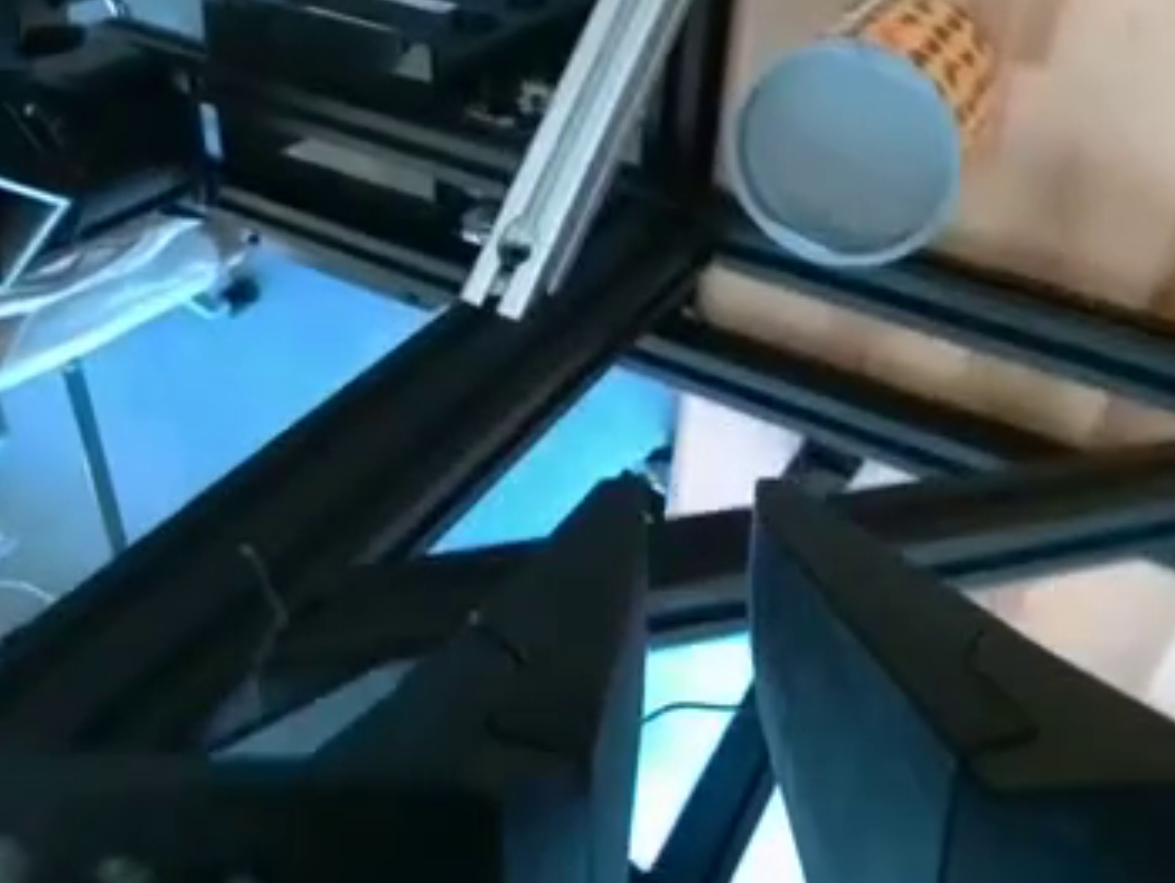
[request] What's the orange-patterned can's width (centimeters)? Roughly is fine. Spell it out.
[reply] eight centimetres
